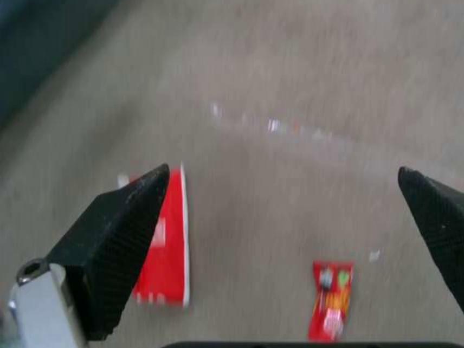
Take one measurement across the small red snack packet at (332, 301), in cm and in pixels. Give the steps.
True span ~ 4.0 cm
Endpoints: (315, 300), (349, 303)
Span in pixels = sqrt((349 - 315)**2 + (303 - 300)**2) = 34 px
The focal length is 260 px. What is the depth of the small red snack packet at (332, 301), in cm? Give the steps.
Distance = focal length * true span / span in pixels = 260 * 4.0 / 34 = 30.6 cm
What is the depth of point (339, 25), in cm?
54.6
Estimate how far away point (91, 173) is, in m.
0.44
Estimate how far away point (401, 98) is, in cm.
44.2
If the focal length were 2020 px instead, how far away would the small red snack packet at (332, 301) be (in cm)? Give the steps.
Distance = focal length * true span / span in pixels = 2020 * 4.0 / 34 = 237.6 cm
